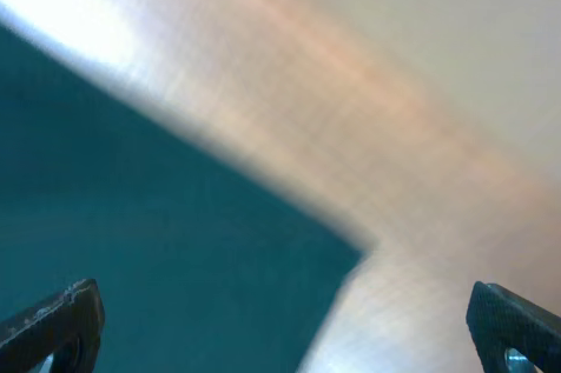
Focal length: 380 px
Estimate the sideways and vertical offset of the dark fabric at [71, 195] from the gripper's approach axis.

Left 5.7 inches / down 2.1 inches

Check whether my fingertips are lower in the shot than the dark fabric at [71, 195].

Yes

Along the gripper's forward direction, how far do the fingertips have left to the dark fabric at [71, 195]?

5.6 inches

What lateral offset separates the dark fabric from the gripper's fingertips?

Left 5.7 inches

